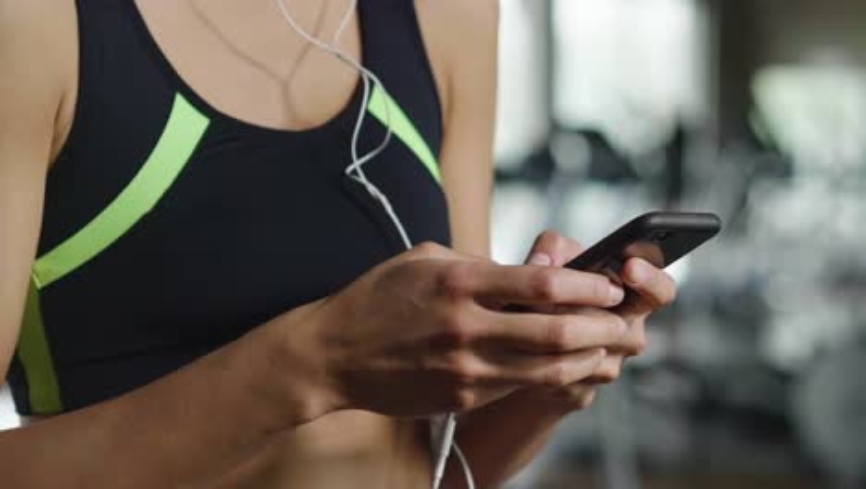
What's the depth to the black smartphone located at 648,241? Tell me briefly.
The camera sees the black smartphone located at 648,241 at a depth of 0.978 m.
What's the depth to point 522,349? Tell me briefly.
The camera sees point 522,349 at a depth of 0.942 m.
What's the depth to point 98,154? Tell me briefly.
The camera sees point 98,154 at a depth of 1.084 m.
What's the depth to point 411,282? Tell me briefly.
The camera sees point 411,282 at a depth of 0.947 m.
What's the depth to point 91,230? Tell me briefly.
The camera sees point 91,230 at a depth of 1.091 m.
